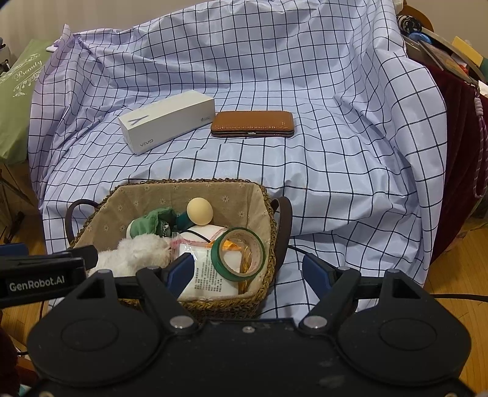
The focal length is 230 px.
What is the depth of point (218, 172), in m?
0.335
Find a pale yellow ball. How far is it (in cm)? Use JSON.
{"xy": [199, 210], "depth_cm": 30.5}
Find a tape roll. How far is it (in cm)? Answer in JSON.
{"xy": [244, 234], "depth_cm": 22.2}
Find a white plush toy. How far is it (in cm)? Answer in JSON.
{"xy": [138, 253], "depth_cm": 20.6}
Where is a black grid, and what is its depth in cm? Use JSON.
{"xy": [360, 171], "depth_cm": 33.5}
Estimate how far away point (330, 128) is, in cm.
40.1
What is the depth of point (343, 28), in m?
0.449
